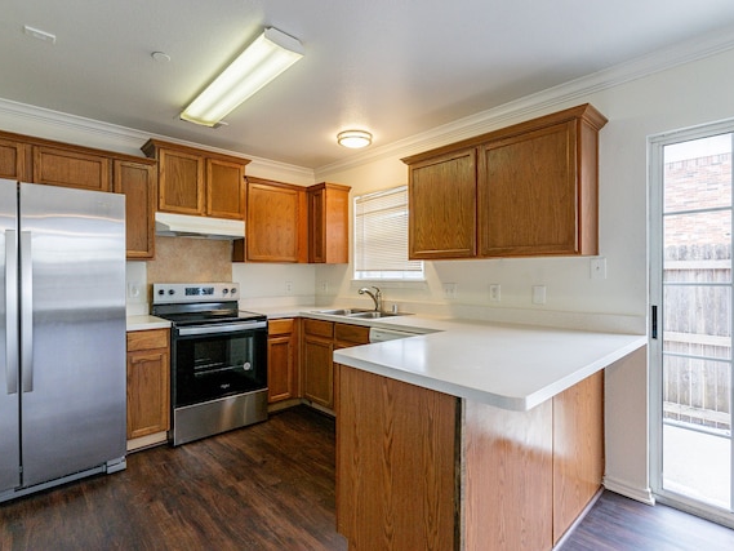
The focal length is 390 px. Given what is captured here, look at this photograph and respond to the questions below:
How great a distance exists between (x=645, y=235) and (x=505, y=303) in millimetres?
957

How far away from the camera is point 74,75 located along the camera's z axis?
91.2 inches

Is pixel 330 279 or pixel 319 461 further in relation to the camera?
pixel 330 279

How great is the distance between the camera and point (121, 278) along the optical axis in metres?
2.52

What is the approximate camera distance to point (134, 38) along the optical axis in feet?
6.46

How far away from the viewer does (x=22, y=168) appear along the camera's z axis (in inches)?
98.7

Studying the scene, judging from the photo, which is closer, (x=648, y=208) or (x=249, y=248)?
(x=648, y=208)

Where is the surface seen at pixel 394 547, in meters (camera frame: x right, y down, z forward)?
(0.10, 1.02, 1.47)

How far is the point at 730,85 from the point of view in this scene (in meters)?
2.01

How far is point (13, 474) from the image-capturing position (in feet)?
7.06

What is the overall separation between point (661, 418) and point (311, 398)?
2581 mm

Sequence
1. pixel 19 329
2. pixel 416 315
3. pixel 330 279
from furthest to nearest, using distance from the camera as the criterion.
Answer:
pixel 330 279, pixel 416 315, pixel 19 329

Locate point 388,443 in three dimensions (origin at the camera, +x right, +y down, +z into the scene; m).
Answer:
(0.08, 0.64, 1.49)

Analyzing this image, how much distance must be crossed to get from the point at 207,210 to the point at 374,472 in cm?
267

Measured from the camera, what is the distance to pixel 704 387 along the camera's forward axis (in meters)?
2.14

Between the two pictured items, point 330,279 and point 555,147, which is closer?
point 555,147

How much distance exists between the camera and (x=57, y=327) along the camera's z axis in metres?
2.27

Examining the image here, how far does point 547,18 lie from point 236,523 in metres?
2.93

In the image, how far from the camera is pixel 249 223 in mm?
3724

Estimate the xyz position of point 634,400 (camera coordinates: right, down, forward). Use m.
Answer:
(1.53, 0.72, 2.28)

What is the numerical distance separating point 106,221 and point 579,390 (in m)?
2.97

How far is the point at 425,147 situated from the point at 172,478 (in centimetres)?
311

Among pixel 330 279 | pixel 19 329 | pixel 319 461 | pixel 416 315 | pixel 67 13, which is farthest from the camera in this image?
pixel 330 279
